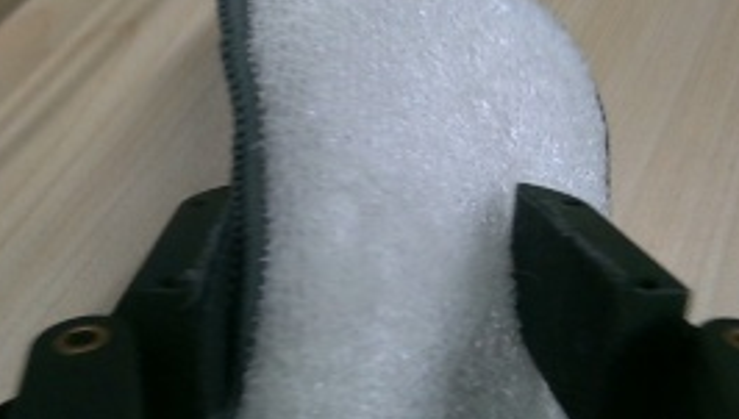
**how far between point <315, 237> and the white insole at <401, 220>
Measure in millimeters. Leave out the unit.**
15

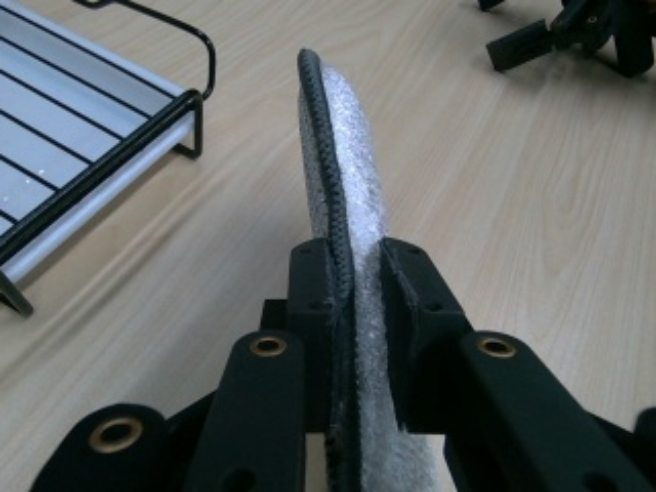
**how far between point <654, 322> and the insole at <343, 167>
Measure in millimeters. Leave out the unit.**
209

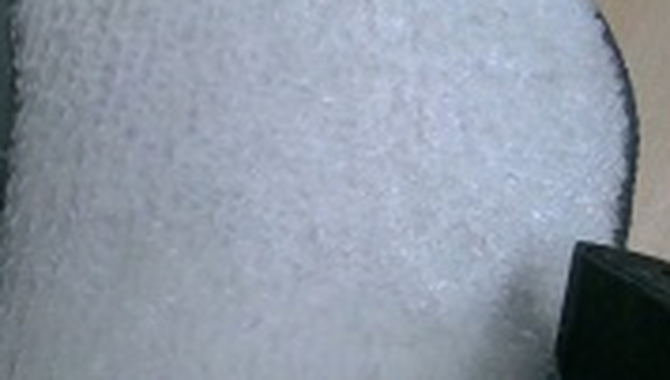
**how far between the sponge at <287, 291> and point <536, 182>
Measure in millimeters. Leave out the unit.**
37

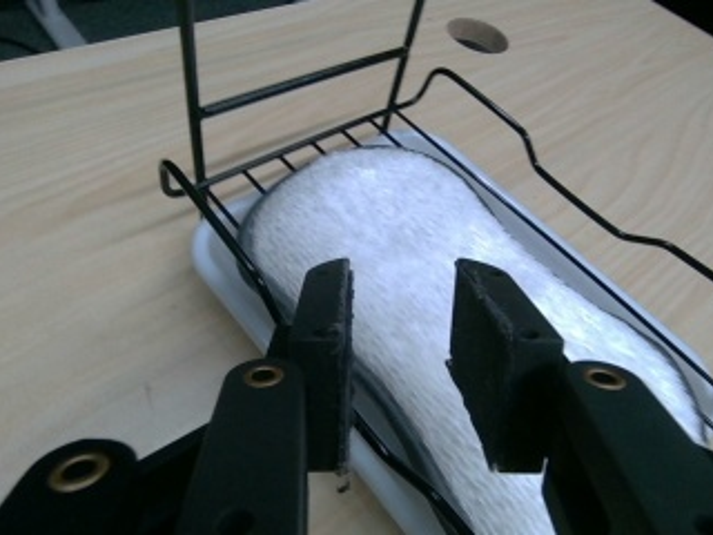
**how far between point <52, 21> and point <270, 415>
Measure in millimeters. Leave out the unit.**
1602

